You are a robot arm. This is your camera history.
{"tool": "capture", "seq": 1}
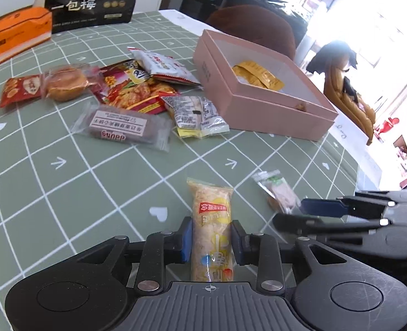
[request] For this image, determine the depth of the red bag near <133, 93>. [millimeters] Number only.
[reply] 234
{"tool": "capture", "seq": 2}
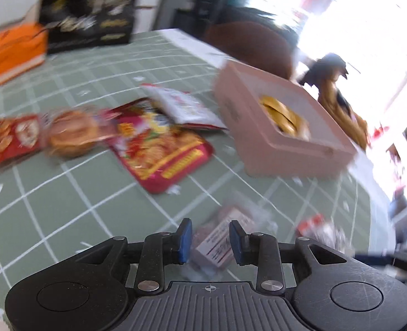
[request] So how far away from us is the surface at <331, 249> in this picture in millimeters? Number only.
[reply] 76
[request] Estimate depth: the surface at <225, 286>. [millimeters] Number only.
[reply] 59
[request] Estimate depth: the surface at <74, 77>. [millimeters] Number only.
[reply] 263
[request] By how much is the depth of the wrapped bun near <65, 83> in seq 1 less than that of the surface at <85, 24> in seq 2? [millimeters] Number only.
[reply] 112
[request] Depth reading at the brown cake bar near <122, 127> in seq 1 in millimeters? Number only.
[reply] 196
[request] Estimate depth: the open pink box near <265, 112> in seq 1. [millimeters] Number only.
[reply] 251
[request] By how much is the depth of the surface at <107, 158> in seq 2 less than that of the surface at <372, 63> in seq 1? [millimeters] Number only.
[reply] 2585
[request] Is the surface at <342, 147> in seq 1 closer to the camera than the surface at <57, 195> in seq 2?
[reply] no
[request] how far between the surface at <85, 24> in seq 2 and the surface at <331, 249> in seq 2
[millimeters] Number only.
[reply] 507
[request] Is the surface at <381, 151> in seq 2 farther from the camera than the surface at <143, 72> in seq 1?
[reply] yes
